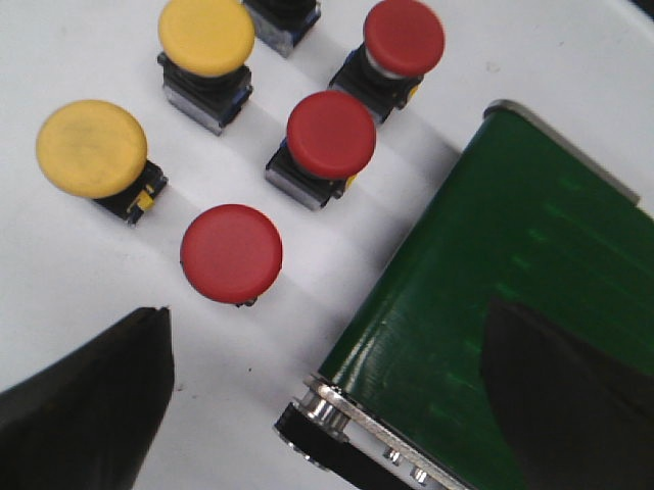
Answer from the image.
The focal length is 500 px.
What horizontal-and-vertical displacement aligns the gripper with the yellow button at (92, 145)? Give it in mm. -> left by 85 millimetres, then up by 33 millimetres
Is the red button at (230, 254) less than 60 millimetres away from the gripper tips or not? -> no
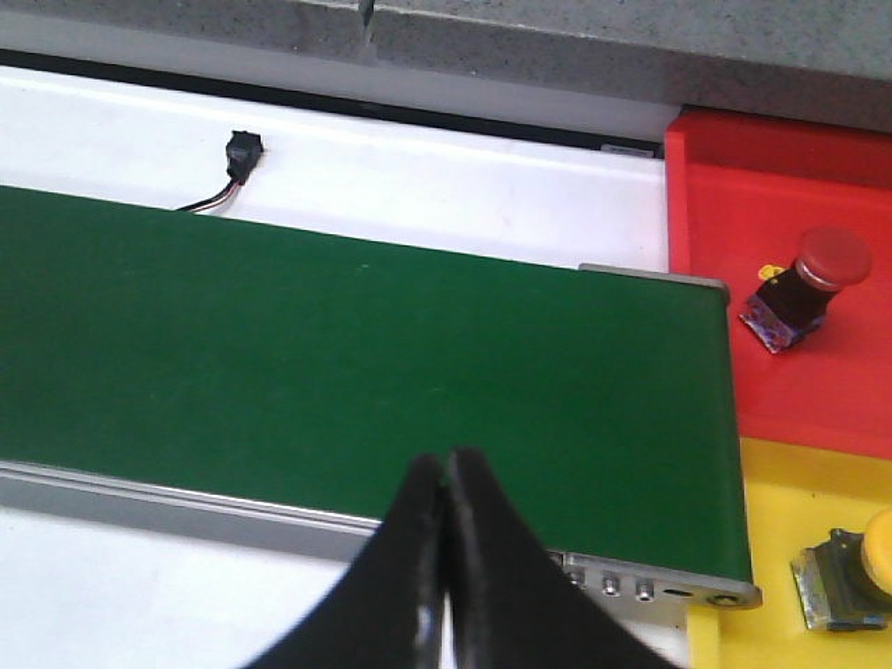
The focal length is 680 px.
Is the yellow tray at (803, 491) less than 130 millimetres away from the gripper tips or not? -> no
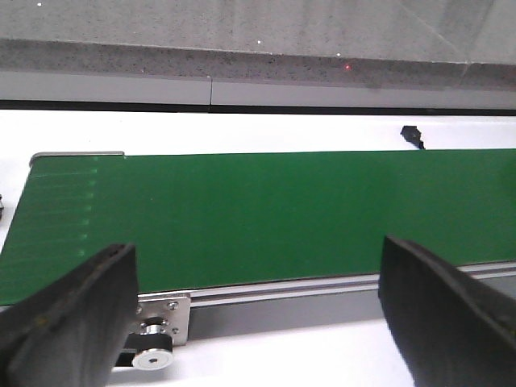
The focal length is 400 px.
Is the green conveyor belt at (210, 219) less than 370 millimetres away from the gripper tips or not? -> yes
